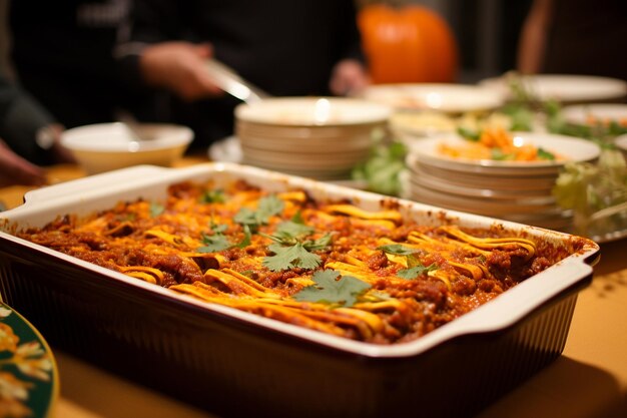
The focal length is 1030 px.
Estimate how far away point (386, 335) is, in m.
0.77
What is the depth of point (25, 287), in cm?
86.5
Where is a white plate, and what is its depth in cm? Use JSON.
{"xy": [506, 166], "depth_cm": 99.5}
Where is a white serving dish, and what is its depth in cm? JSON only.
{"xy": [435, 97], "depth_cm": 148.1}
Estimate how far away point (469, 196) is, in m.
1.02
